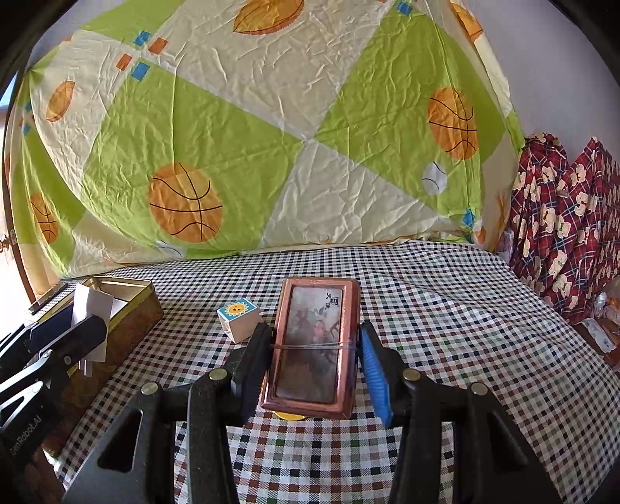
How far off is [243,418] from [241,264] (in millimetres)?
384

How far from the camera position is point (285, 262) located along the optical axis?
428 millimetres

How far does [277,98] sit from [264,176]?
14.4cm

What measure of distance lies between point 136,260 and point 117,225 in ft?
0.32

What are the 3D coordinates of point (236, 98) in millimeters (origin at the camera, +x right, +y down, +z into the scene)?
(-131, -290, 320)

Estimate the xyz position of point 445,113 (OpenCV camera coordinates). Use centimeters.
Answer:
(26.6, -30.8, 34.9)

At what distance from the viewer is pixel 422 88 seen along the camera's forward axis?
331 millimetres

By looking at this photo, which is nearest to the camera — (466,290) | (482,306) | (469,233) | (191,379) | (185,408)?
(185,408)

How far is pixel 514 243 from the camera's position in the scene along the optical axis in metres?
0.45

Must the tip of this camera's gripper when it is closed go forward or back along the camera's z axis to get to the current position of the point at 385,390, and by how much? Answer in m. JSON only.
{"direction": "back", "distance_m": 0.058}

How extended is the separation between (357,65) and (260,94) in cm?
18.5

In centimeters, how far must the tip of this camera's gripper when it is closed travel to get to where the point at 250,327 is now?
14.3

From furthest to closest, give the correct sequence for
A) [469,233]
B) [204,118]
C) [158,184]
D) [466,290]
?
[469,233], [158,184], [204,118], [466,290]

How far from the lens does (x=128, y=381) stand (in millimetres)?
175

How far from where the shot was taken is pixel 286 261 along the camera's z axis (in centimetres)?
43.1

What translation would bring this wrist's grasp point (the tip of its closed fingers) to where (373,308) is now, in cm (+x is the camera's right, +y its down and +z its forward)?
(7.4, 1.6, 15.7)

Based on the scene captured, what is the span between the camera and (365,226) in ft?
1.44

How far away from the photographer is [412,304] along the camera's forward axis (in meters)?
0.29

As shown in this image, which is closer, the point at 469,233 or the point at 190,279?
the point at 190,279

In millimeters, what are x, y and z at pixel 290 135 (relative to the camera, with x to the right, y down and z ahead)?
(-39, -222, 360)

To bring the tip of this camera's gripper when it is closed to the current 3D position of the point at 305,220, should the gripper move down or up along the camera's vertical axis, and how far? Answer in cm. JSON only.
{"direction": "up", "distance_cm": 12.1}

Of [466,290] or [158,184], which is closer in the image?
[466,290]

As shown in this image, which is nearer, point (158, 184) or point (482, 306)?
point (482, 306)

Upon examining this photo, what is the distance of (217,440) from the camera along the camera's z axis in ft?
0.16

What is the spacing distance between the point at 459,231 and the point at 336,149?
12.35 inches

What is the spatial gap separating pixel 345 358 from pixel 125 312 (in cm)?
26.3

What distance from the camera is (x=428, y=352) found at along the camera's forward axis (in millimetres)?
208
